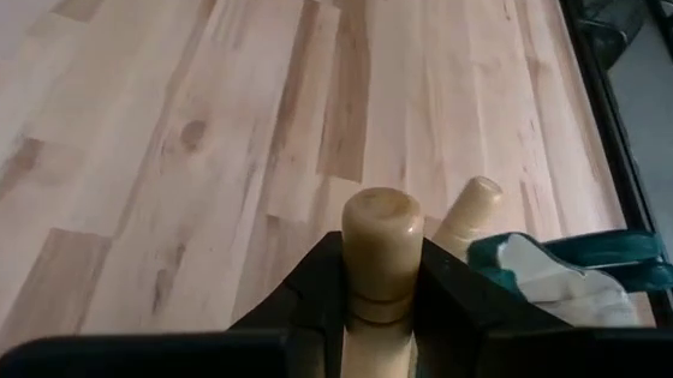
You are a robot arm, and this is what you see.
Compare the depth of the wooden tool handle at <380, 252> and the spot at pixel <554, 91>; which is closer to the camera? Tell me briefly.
Should be the wooden tool handle at <380, 252>.

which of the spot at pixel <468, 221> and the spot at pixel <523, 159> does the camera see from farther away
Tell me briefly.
The spot at pixel <523, 159> is deeper.

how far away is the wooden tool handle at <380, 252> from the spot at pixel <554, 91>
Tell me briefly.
About 54.1 cm.

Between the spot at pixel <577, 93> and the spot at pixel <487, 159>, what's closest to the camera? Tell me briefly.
It looks like the spot at pixel <487, 159> is nearer.

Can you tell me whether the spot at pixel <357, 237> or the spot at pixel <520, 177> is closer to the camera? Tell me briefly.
I'd say the spot at pixel <357, 237>.

